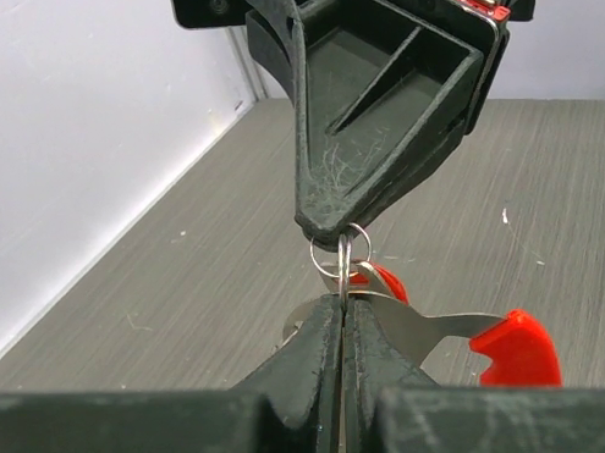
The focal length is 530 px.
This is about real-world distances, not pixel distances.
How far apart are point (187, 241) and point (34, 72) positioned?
301 mm

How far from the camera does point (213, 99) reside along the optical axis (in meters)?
1.026

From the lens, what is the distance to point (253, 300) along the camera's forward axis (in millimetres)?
645

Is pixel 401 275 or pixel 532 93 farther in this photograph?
pixel 532 93

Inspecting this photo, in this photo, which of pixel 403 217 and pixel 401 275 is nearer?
pixel 401 275

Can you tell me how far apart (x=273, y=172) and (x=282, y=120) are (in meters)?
0.177

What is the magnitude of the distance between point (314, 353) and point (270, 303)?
54.1cm

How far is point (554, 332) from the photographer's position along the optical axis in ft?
1.592

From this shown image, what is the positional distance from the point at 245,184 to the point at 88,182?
233 millimetres

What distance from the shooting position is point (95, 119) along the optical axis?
0.826 m

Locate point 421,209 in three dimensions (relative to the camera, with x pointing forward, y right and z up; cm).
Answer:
(68.4, 15.6, 2.2)

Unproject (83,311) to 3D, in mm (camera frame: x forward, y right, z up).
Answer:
(728, -290, -115)

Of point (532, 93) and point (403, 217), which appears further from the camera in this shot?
point (532, 93)

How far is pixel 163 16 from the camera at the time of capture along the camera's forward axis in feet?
2.989

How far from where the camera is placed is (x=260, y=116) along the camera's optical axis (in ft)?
3.394

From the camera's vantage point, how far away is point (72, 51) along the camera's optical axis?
31.01 inches

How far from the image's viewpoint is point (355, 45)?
0.189m
